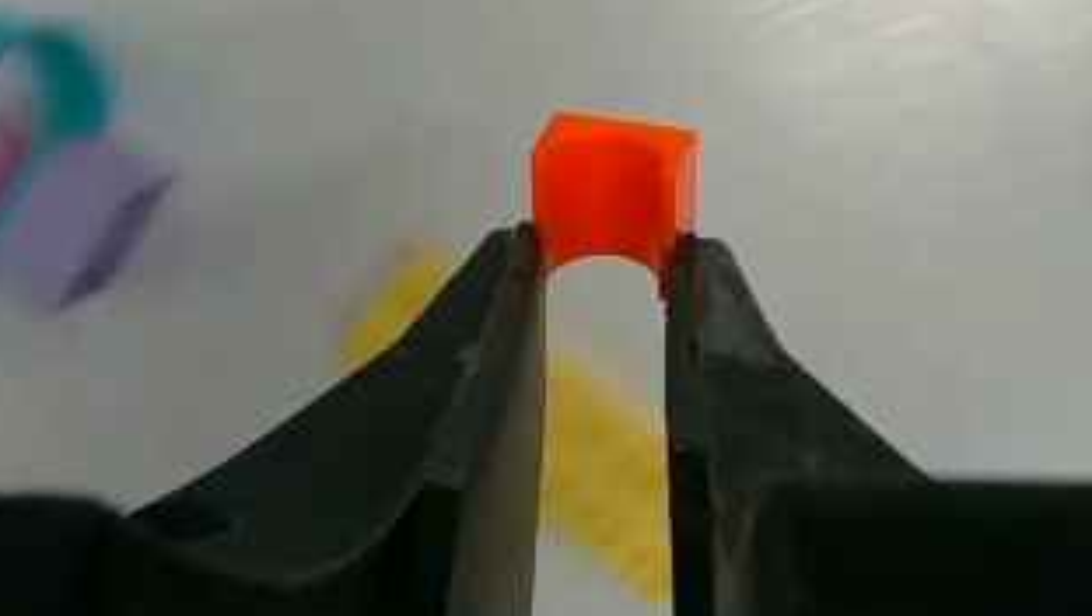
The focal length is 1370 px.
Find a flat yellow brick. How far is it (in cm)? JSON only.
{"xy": [586, 453], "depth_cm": 30.8}
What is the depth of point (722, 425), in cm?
9.2
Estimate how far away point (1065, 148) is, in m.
0.310
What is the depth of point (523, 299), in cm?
12.5
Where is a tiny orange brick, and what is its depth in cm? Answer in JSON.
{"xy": [607, 183], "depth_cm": 14.5}
